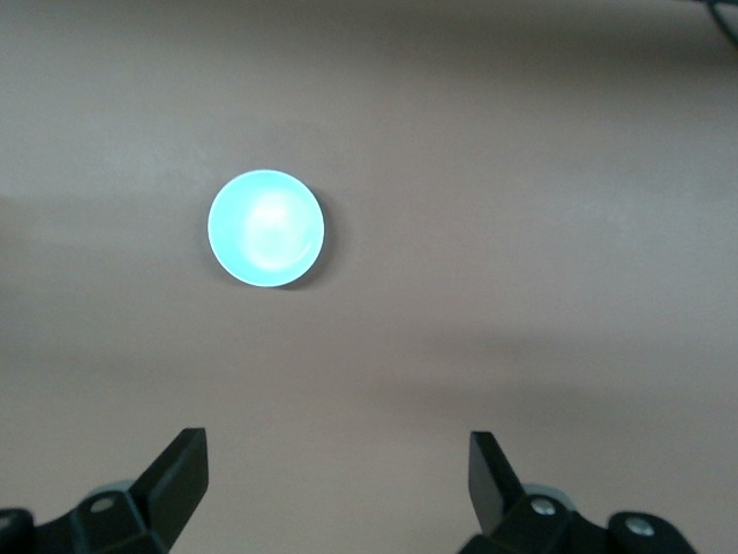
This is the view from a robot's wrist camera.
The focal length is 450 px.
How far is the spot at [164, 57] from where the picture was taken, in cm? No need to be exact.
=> ~49 centimeters
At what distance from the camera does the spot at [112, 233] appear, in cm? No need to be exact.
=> ~50 centimeters
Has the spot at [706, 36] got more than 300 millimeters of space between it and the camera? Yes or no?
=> yes
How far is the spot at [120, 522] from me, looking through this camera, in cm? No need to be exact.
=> ~10 centimeters
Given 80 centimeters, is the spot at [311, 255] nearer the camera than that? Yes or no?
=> yes
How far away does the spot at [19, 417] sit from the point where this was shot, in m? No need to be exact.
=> ~0.51 meters
